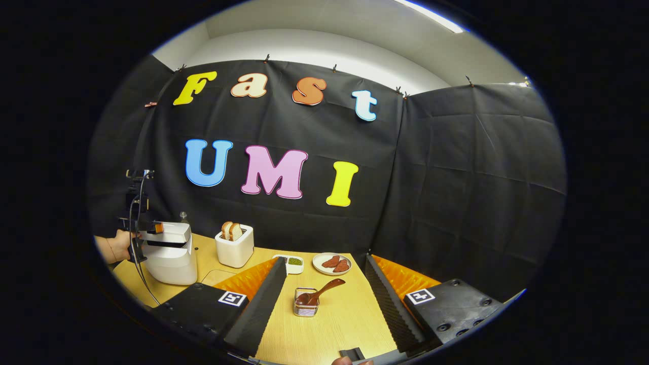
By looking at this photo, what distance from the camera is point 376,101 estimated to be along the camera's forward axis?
1057 mm

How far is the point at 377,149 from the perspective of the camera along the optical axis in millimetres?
1064

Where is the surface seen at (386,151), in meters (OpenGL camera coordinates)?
(0.437, 0.275, -1.084)

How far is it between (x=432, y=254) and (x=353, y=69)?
1660mm

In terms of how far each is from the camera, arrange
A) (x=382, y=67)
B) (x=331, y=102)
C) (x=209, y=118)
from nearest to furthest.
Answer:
(x=209, y=118)
(x=331, y=102)
(x=382, y=67)

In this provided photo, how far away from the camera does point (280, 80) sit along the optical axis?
2.785ft

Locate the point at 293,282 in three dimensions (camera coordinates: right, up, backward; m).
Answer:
(-0.133, -0.456, -0.554)

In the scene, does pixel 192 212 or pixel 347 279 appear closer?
pixel 347 279

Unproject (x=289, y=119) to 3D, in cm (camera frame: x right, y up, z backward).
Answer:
(-21.7, 44.7, -89.3)

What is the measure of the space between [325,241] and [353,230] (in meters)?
0.199

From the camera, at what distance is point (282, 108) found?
2.856ft

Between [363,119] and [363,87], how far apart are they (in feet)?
1.117

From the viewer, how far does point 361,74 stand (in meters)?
1.080

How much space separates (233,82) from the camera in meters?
0.752

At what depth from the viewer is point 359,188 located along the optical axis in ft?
3.394

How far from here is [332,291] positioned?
516mm

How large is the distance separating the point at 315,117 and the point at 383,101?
606 mm

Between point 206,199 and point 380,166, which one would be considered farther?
point 380,166

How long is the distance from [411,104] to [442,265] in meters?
1.301

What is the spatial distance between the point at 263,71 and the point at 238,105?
14.05 inches

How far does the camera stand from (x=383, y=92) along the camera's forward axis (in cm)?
107.9

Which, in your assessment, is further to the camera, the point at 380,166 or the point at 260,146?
the point at 380,166

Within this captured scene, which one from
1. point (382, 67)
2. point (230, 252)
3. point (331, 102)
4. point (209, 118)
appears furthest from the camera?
point (382, 67)
